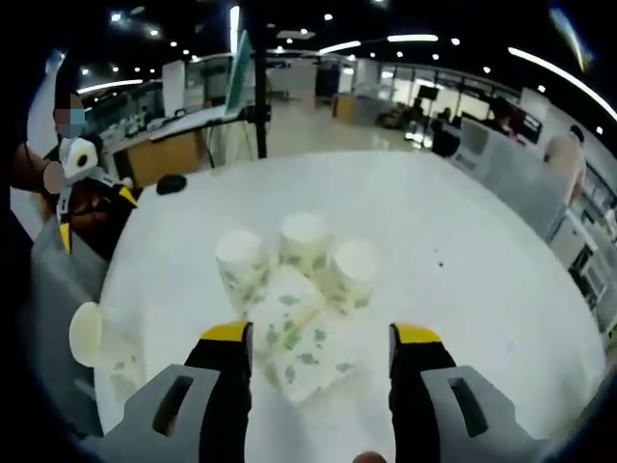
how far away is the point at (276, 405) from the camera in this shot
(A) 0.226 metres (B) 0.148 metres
B
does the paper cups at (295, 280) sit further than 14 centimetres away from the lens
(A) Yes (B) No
A
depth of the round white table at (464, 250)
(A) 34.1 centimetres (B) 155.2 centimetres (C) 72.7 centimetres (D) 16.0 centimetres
A
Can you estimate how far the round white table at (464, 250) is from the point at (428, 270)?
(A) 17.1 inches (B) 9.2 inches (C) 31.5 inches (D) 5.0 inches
D
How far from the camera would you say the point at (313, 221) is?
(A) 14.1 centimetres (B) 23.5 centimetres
B
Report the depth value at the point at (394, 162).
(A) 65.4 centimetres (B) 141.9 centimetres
A
